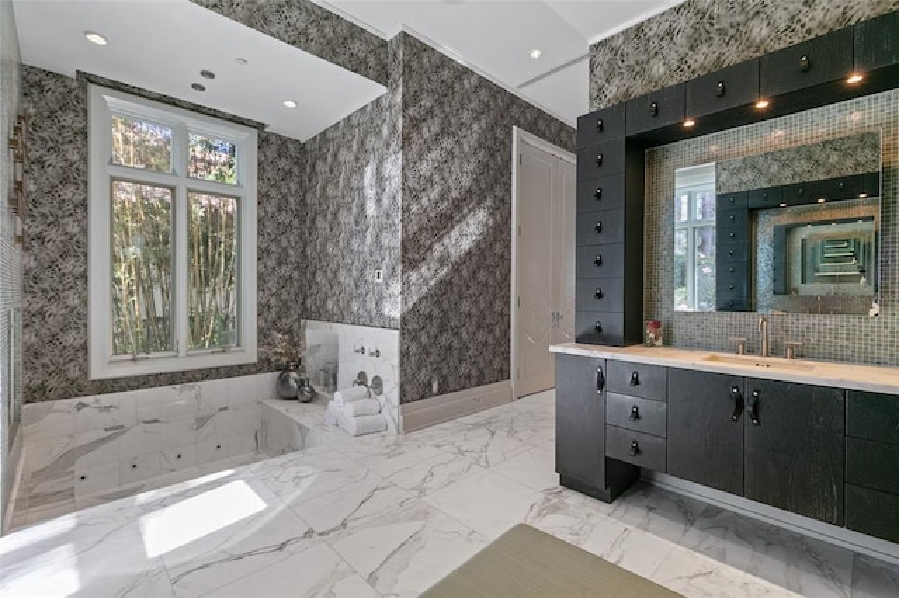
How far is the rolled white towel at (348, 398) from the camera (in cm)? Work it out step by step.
Edges: (331, 405), (368, 388)
Actual size ≈ 37.4 cm
Apparent size = √((368 − 331)² + (405 − 388)²) = 41 px
Focal length ≈ 410 px
Distance = focal length × actual size / apparent size = 410 × 37.4 / 41 = 374.0 cm
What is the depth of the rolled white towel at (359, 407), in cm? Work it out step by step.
Edges: (342, 410), (380, 405)
Actual size ≈ 34.8 cm
Apparent size = √((380 − 342)² + (410 − 405)²) = 38 px
Distance = focal length × actual size / apparent size = 410 × 34.8 / 38 = 375.5 cm
